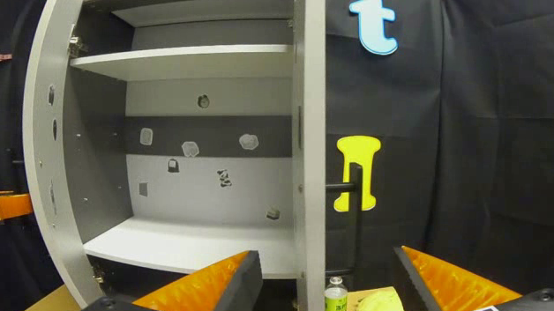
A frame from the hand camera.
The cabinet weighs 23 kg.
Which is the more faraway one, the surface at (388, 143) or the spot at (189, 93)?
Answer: the surface at (388, 143)
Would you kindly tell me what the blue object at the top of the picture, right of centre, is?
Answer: It is a blue letter "t" with a pale edge.
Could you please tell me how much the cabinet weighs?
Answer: The cabinet weighs 23 kg.
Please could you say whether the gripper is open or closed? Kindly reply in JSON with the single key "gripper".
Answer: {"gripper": "open"}
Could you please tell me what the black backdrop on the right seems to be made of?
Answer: Black fabric
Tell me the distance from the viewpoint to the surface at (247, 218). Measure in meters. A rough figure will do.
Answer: 0.43 m
